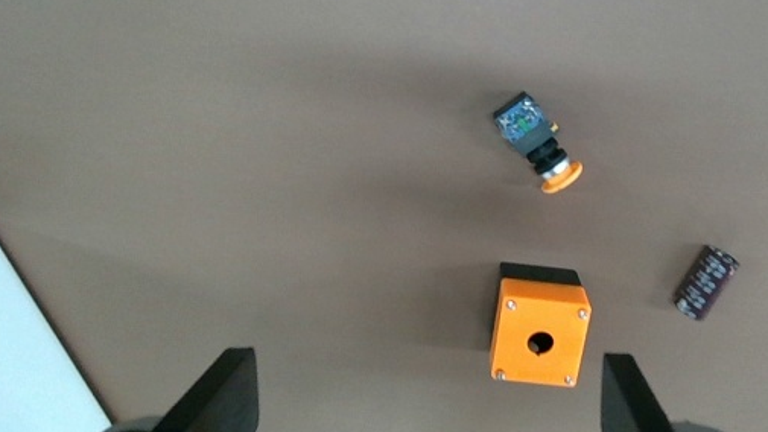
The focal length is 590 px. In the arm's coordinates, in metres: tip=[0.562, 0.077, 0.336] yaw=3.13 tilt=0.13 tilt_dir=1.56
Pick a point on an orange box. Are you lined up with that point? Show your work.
Orange box: pixel (542, 329)
Where the gripper would land: (456, 125)
Error right in the picture ≈ 0.067 m
Error up in the picture ≈ -0.158 m
Picture right, in the arm's axes = (cos(yaw), sin(yaw)) = (cos(3.13), sin(3.13)) = (-1.000, 0.012)
Picture up, in the arm's axes = (-sin(yaw), cos(yaw)) = (-0.012, -1.000)
Move = error right × picture right + error up × picture up = 0.067 × (-1.000, 0.012) + (-0.158) × (-0.012, -1.000) = (-0.065, 0.159) m
Target = tip + move = (0.562, 0.077) + (-0.065, 0.159) = (0.497, 0.236) m
Length of the move = √((-0.065)² + 0.159²) = 0.172 m
Lined up (within 0.02 m)? 0.172 ≥ 0.02, so no
